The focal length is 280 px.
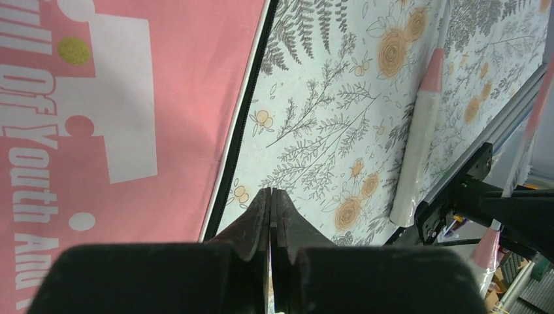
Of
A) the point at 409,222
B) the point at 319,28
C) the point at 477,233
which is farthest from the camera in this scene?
the point at 477,233

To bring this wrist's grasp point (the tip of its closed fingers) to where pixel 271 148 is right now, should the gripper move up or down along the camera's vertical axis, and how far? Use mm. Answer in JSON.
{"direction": "up", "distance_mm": 28}

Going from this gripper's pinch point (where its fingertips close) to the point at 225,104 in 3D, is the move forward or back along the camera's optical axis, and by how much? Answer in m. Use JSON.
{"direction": "forward", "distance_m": 0.024}

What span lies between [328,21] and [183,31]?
122 millimetres

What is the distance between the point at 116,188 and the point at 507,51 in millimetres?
525

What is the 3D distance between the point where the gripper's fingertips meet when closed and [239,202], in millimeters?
83

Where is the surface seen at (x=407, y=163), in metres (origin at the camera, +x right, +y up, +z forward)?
(0.152, -0.004, 0.330)

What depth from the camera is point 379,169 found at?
321mm

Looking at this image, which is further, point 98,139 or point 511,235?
point 511,235

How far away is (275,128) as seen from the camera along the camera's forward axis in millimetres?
222

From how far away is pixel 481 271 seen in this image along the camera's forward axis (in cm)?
28.8

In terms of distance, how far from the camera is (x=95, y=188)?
0.15 m

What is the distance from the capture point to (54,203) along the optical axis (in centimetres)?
14.2

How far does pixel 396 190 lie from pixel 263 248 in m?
0.31

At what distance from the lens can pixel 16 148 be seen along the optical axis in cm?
12.8

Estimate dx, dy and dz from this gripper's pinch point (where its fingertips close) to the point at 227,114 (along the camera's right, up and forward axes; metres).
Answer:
(-0.030, 0.048, 0.028)

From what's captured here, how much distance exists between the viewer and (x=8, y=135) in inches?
4.92

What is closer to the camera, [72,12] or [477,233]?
[72,12]

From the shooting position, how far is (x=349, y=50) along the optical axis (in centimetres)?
23.9

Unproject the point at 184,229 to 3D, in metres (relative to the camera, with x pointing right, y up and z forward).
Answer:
(-0.062, -0.046, 0.186)

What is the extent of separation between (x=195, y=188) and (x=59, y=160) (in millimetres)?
72

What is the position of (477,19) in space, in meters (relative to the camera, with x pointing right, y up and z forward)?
(0.241, 0.170, 0.336)

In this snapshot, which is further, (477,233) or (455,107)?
(477,233)

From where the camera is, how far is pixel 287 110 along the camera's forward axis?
0.22 metres

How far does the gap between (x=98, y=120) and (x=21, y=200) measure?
5.5cm

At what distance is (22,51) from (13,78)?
0.01m

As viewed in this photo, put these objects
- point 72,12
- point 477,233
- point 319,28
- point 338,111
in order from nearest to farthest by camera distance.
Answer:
point 72,12, point 319,28, point 338,111, point 477,233
